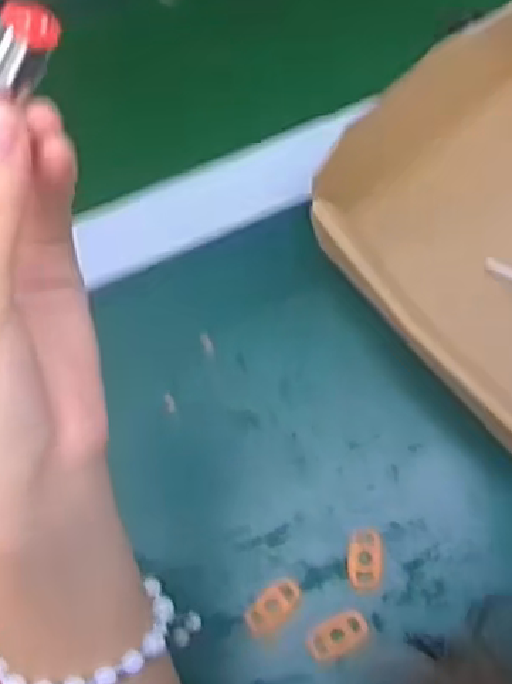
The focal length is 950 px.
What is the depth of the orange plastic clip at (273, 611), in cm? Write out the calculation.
Edges: (294, 580), (253, 636)
Physical size: about 3.6 cm
Size in the image = sqrt((294 - 253)^2 + (636 - 580)^2) = 69 px
Depth = focal length * physical size / size in the image = 950 * 3.6 / 69 = 49.6 cm
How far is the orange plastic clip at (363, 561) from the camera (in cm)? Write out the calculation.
Edges: (367, 529), (364, 592)
Physical size: about 3.3 cm
Size in the image = sqrt((367 - 364)^2 + (592 - 529)^2) = 63 px
Depth = focal length * physical size / size in the image = 950 * 3.3 / 63 = 49.8 cm
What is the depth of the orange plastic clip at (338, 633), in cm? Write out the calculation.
Edges: (309, 652), (368, 622)
Physical size: about 3.4 cm
Size in the image = sqrt((368 - 309)^2 + (652 - 622)^2) = 66 px
Depth = focal length * physical size / size in the image = 950 * 3.4 / 66 = 48.9 cm
